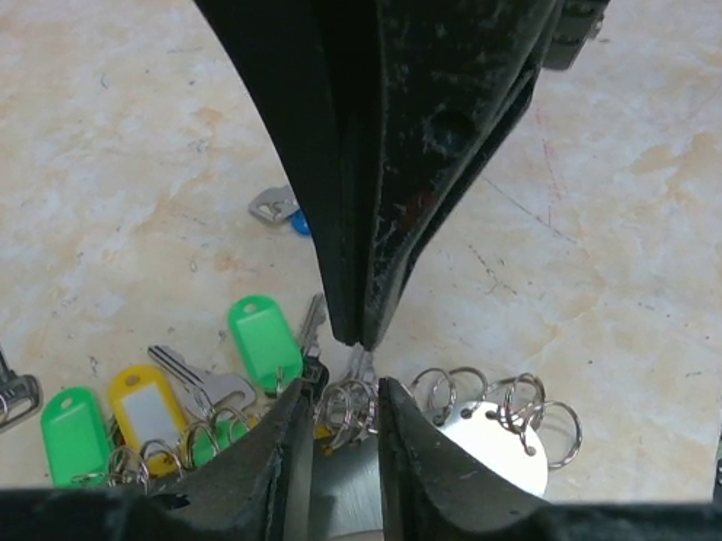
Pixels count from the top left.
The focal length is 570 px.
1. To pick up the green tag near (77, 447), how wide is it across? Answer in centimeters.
2.3 cm
